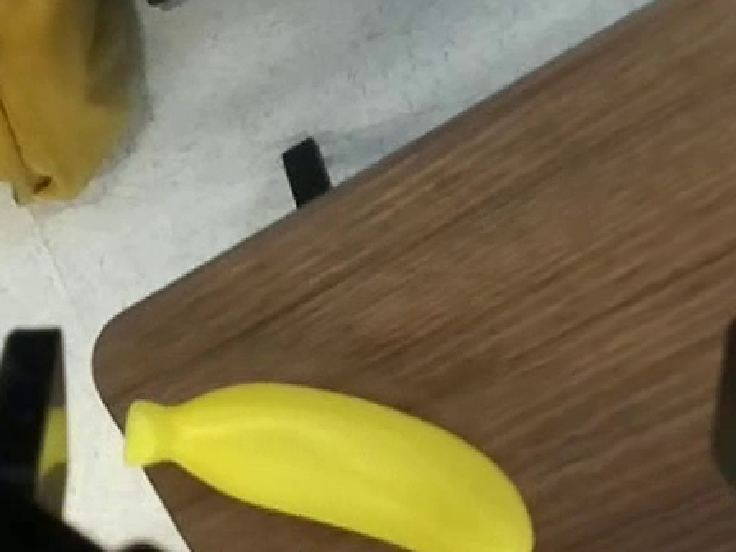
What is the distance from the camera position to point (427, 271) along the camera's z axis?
0.315 meters

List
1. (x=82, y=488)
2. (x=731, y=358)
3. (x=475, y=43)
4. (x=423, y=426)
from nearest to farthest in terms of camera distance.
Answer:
(x=731, y=358), (x=423, y=426), (x=475, y=43), (x=82, y=488)

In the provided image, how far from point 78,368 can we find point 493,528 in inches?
33.98

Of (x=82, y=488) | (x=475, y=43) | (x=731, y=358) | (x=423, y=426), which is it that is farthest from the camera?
(x=82, y=488)

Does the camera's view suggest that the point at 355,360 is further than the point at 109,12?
No

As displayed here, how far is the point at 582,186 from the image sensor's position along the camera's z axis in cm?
30.8

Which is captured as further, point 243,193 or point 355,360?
point 243,193

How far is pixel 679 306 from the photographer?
0.309 metres

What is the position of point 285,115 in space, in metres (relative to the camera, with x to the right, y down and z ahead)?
(-0.073, -0.139, 1.038)

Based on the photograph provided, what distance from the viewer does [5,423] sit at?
12.4 cm

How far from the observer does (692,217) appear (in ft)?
1.006

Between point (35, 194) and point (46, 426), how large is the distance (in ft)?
3.189

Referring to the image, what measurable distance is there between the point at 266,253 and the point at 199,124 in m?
0.756

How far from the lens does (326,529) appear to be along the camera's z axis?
32.3 cm

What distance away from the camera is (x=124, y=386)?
327 mm

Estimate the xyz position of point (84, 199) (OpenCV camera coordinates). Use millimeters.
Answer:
(-260, -70, 1081)

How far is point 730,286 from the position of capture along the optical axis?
307 mm

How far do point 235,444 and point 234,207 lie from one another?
30.55 inches

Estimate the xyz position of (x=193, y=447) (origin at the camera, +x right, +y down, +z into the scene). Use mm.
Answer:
(-43, 42, 290)

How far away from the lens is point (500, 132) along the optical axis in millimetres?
309

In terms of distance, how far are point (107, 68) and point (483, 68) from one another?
331 mm

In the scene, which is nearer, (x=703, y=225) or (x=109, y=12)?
(x=703, y=225)

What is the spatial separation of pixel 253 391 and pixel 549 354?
76 millimetres
